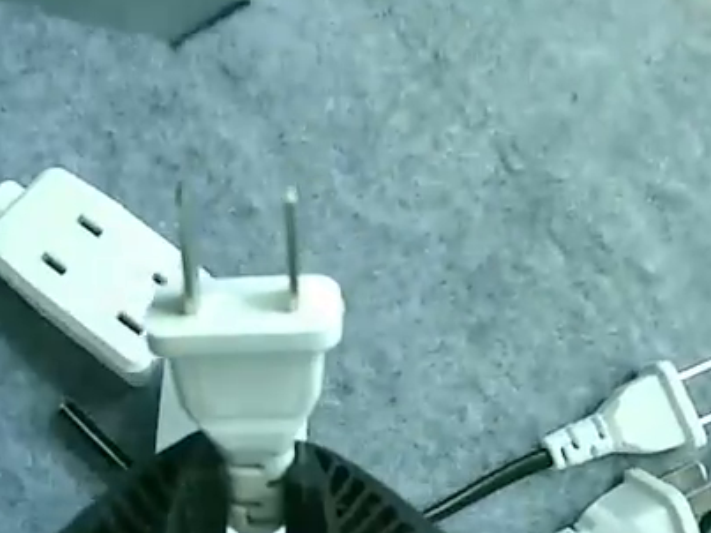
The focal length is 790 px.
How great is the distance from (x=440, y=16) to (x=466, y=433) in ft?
0.388

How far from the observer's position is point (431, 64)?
0.229 metres

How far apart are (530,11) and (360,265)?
0.095 metres

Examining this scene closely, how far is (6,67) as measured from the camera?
0.665 feet

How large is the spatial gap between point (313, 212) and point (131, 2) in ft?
0.244

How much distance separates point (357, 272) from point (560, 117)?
0.077 meters

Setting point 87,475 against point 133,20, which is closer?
point 87,475

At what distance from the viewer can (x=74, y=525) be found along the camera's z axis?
0.100 metres

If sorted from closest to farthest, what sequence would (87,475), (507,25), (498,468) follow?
(87,475) < (498,468) < (507,25)

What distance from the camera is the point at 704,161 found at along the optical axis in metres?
0.241

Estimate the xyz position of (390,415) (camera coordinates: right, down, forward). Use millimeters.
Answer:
(9, 38, 199)

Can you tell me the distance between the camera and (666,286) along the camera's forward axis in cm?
22.6

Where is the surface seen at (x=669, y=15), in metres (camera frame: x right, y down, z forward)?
(0.095, -0.076, 0.253)

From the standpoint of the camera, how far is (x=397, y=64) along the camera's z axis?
0.746 ft

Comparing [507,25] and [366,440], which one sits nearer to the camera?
[366,440]

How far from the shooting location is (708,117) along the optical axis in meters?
0.245

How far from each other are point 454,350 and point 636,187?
74 mm

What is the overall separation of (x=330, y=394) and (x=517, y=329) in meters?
0.054

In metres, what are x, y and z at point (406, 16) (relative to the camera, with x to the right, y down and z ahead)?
(0.014, -0.070, 0.232)

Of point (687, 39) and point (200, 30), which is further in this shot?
point (687, 39)

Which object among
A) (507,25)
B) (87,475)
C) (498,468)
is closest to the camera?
(87,475)

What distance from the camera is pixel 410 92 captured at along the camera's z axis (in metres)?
0.226

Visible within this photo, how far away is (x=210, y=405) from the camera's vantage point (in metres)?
0.109
